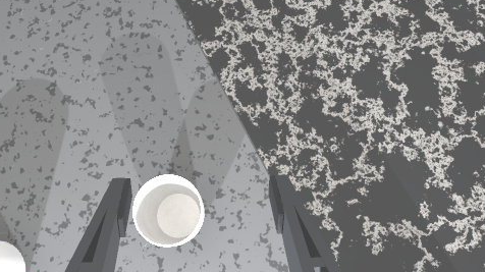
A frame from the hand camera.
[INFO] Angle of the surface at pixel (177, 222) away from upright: 90°
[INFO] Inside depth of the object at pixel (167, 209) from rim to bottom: 0.071 meters
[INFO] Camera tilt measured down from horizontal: 77°
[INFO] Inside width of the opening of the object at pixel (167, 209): 0.055 meters
